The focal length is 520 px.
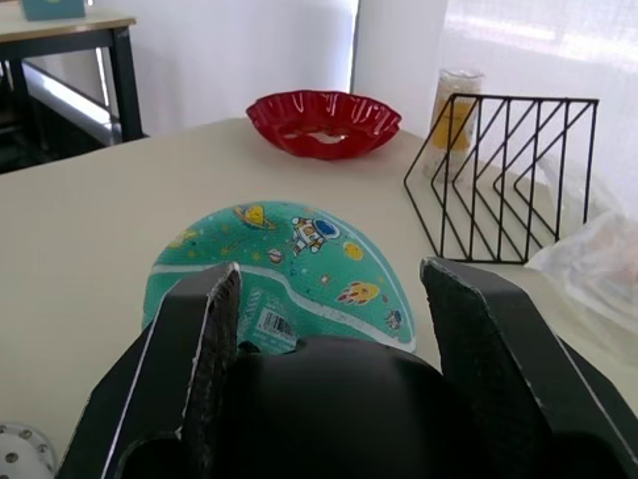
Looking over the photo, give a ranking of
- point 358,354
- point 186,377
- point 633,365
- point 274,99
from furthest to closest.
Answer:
point 274,99 → point 633,365 → point 358,354 → point 186,377

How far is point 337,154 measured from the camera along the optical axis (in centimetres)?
75.5

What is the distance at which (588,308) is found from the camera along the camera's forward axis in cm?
48.5

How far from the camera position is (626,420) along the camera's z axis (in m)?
0.061

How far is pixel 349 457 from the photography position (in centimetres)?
6.6

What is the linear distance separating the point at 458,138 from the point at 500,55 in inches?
9.11

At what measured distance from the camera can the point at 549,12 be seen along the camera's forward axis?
75.1 centimetres

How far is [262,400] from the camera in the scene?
0.244ft

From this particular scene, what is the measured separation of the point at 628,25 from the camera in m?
0.685

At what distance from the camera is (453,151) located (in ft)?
2.273

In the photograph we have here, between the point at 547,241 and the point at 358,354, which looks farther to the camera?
the point at 547,241

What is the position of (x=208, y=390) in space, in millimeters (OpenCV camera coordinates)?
(-15, 20, 67)

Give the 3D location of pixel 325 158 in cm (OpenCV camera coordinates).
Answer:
(0.9, -11.9, 76.4)

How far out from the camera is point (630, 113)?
711mm

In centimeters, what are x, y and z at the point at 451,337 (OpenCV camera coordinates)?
(2.2, 1.6, 8.6)

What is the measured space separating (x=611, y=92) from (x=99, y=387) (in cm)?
81.3

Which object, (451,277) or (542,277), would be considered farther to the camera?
(542,277)

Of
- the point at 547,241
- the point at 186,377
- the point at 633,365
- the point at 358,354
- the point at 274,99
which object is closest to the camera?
the point at 186,377

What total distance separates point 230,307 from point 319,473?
31mm

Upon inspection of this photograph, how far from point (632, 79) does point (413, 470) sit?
0.785 m

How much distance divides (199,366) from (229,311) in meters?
0.021

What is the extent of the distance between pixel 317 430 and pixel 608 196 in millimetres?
681

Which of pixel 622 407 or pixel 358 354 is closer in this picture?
pixel 622 407
